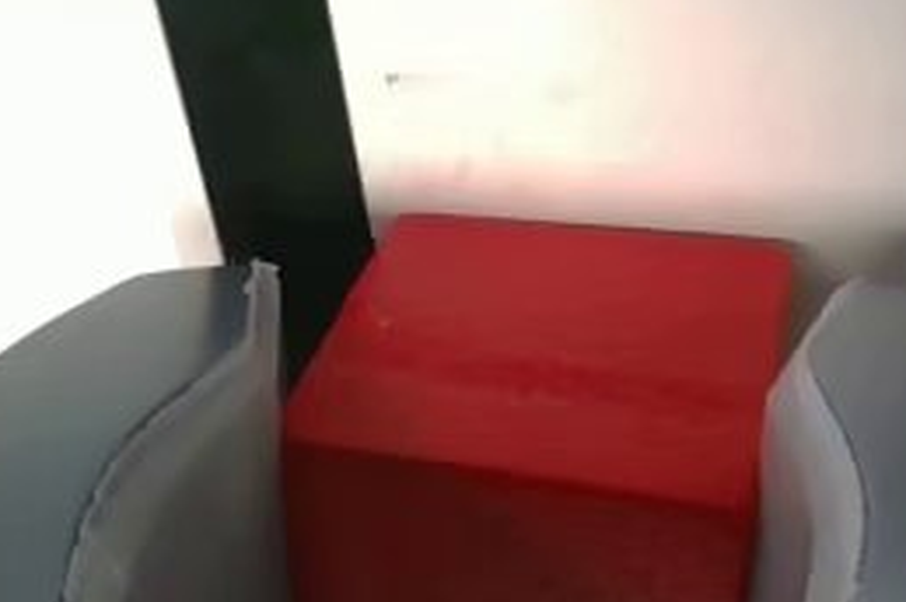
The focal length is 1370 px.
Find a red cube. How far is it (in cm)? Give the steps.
Location: (522, 421)
Opposite edges: (285, 458), (752, 529)
Span in pixels = sqrt((752 - 285)^2 + (529 - 458)^2) = 472 px
True span ≈ 3.9 cm
Depth = focal length * true span / span in pixels = 1370 * 3.9 / 472 = 11.3 cm
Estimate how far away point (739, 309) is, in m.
0.125
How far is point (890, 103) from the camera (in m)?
0.124
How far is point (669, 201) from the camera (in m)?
0.136
